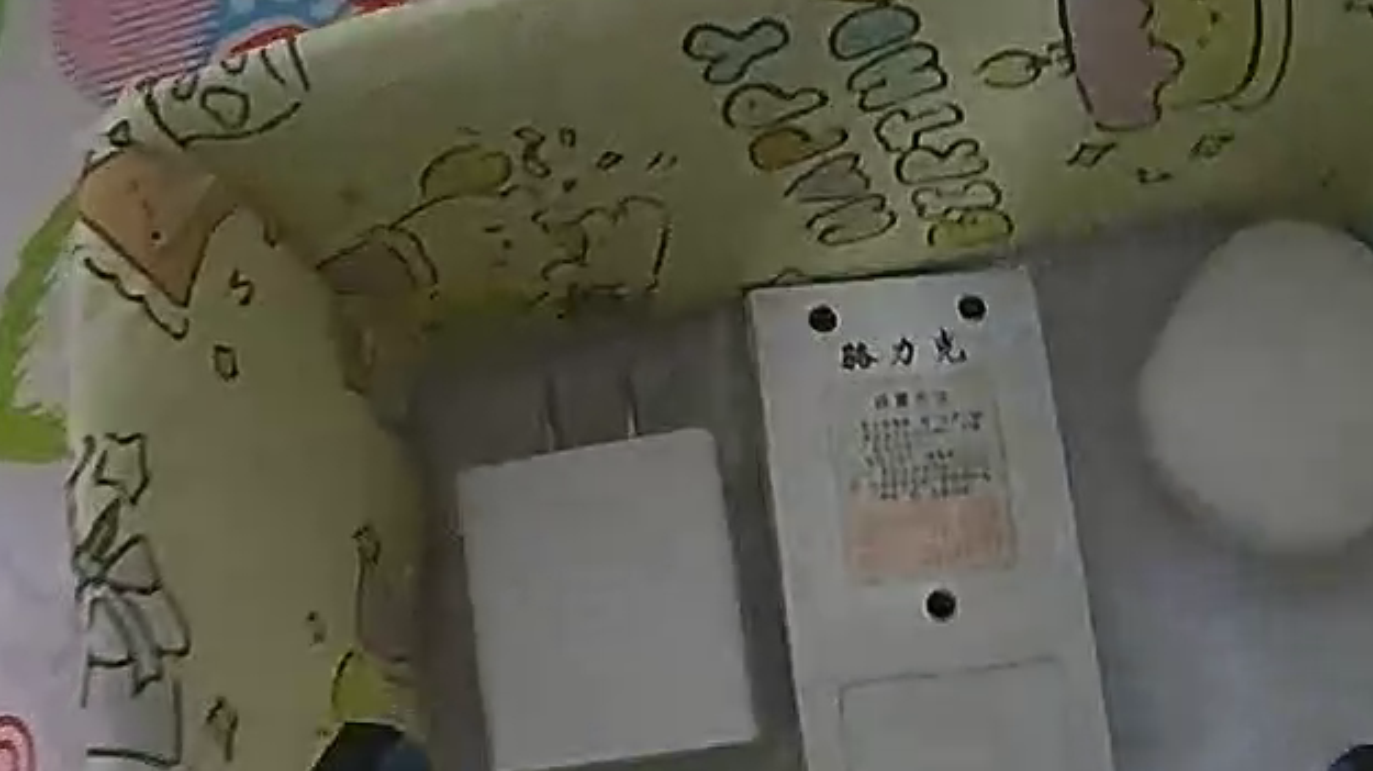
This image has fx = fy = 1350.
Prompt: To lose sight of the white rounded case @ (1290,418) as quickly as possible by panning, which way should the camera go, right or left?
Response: left

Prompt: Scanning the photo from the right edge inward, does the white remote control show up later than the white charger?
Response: no

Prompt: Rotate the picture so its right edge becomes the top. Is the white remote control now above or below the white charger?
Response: above

